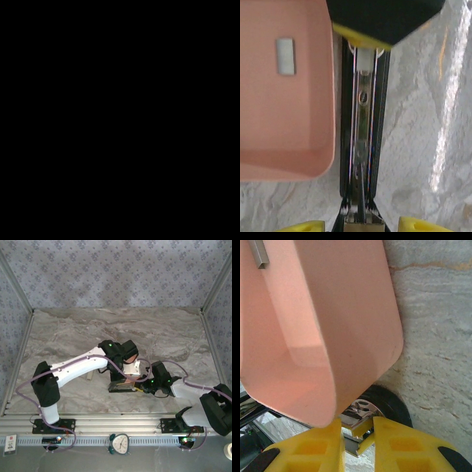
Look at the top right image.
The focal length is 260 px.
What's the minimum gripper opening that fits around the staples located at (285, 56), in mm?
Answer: 13 millimetres
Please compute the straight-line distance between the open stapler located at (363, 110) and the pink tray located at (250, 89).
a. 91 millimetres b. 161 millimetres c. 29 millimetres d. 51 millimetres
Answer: a
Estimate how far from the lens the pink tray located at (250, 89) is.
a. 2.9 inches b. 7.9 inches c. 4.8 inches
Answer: b
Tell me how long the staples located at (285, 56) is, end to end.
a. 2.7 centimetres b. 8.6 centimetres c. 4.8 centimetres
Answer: a
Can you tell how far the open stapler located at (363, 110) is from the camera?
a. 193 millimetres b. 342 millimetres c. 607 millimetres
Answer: a
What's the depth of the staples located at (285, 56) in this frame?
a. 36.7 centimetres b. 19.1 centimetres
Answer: b
